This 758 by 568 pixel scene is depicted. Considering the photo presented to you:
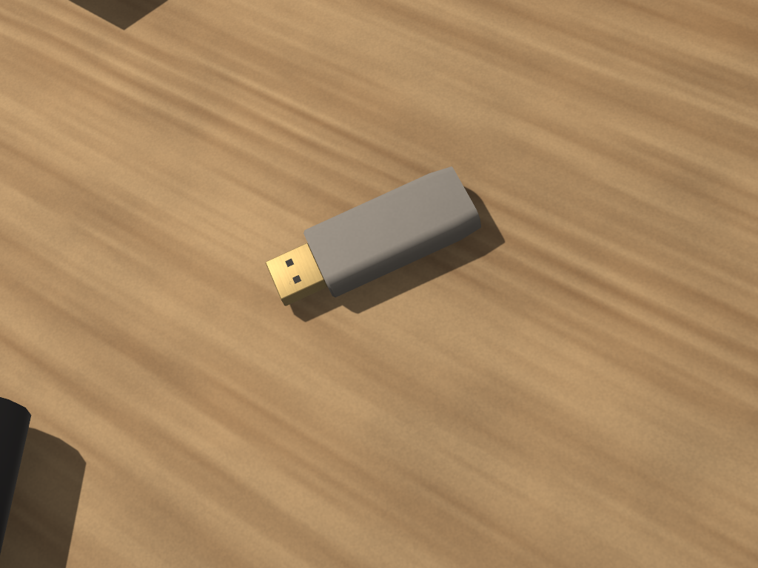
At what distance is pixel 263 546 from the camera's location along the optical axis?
0.773 feet

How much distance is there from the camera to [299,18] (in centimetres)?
30.2

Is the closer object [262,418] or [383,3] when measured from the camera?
[262,418]

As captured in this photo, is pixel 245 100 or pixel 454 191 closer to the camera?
pixel 454 191

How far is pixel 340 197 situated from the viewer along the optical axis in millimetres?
273

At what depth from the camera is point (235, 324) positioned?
26.2cm

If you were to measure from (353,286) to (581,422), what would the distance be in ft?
0.214

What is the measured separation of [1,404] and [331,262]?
85mm

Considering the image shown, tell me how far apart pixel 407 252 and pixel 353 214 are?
0.057 ft

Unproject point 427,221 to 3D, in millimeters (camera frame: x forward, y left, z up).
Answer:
(255, -12, 16)

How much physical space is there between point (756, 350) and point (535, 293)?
0.173 feet

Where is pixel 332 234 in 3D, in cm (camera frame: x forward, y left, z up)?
(25.8, 1.2, 1.3)

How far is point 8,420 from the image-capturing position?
240 mm

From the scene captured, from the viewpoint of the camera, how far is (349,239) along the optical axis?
256mm

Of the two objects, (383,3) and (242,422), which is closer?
(242,422)

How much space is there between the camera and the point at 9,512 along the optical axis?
24.1 cm

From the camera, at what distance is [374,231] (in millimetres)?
256

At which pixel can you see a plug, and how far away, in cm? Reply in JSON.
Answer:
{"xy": [377, 237], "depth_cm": 25.5}
